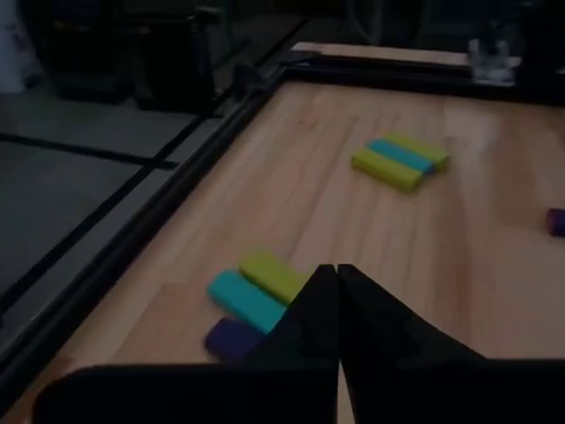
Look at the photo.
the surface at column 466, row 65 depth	2 feet
